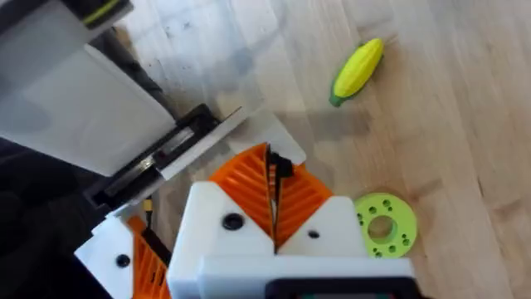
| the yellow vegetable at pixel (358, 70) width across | 3.4 centimetres |
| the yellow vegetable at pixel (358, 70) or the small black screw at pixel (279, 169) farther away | the yellow vegetable |
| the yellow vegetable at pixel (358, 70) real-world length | 9.4 centimetres |
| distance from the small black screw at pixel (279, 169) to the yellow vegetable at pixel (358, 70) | 22.0 centimetres |
